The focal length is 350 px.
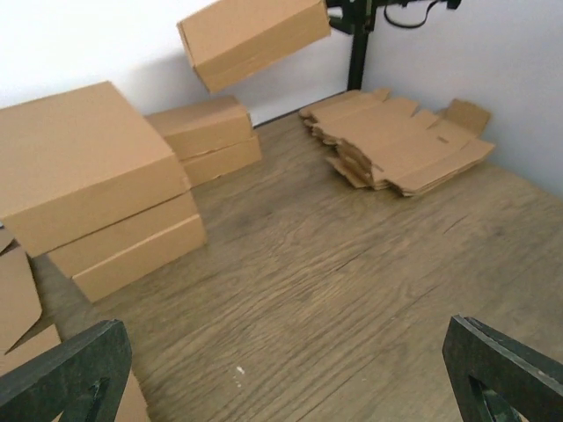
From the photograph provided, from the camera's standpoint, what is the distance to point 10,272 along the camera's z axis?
49.4 cm

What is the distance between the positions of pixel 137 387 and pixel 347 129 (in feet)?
1.976

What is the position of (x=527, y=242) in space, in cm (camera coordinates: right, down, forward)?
(38.1, 4.4, 53.6)

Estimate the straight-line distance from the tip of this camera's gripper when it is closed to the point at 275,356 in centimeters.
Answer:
35.0

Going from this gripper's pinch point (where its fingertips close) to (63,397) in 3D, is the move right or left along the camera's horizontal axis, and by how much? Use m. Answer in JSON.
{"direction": "left", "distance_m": 0.045}

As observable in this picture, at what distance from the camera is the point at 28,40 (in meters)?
0.484

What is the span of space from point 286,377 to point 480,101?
2.151 feet

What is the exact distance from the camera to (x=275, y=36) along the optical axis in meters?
0.431

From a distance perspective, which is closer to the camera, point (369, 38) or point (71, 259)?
point (71, 259)

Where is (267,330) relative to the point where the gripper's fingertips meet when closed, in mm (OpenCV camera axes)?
(-23, 114, 346)

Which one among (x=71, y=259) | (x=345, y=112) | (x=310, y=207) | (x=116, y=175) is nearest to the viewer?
(x=116, y=175)

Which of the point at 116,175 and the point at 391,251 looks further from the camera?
the point at 391,251

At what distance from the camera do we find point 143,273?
0.501 metres

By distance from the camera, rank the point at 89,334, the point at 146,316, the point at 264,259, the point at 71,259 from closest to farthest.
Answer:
the point at 89,334, the point at 71,259, the point at 146,316, the point at 264,259

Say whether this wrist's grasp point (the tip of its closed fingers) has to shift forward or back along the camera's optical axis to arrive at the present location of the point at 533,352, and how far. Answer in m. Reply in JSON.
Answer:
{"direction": "back", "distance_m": 0.026}

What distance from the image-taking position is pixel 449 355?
93 millimetres

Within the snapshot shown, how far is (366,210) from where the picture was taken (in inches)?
23.30

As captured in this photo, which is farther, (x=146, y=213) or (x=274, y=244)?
(x=274, y=244)

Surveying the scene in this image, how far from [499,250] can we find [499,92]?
1.100 ft

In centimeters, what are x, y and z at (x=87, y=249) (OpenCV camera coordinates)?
(-24.0, 4.3, 41.6)

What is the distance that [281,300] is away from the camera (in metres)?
0.471

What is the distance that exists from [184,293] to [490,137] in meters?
0.674

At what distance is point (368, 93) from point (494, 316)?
59.7 centimetres

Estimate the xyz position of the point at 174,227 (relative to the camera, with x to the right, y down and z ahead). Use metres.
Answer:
(-0.156, 0.019, 0.487)

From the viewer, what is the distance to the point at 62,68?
20.71 inches

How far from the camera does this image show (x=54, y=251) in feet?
1.278
